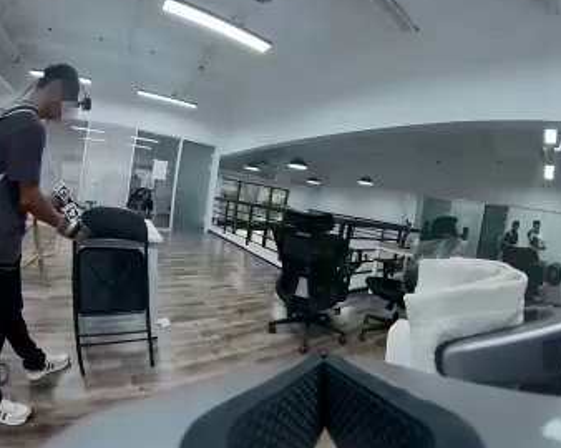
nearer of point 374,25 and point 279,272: Point 374,25
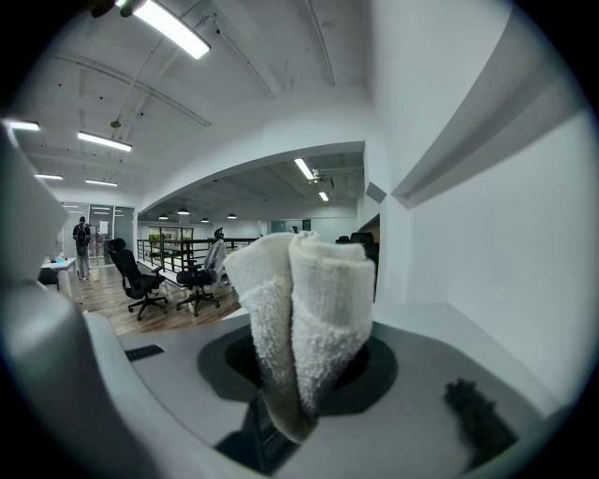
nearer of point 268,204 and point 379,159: Point 379,159
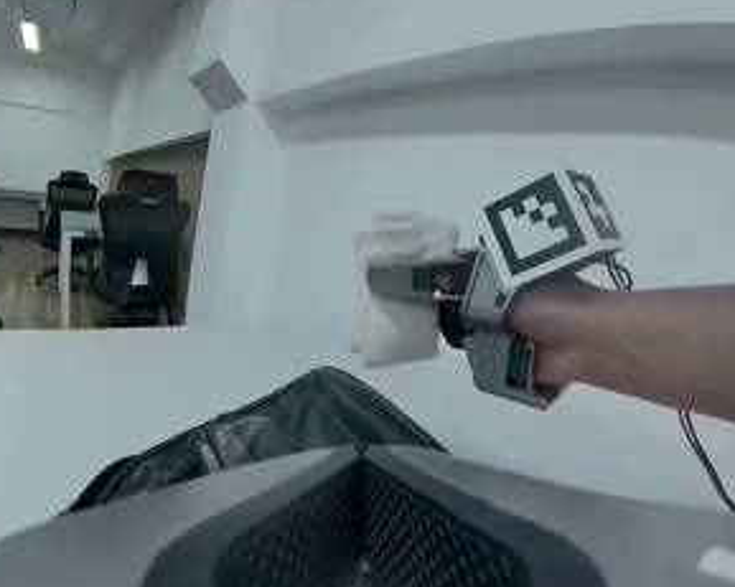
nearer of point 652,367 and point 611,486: Point 652,367
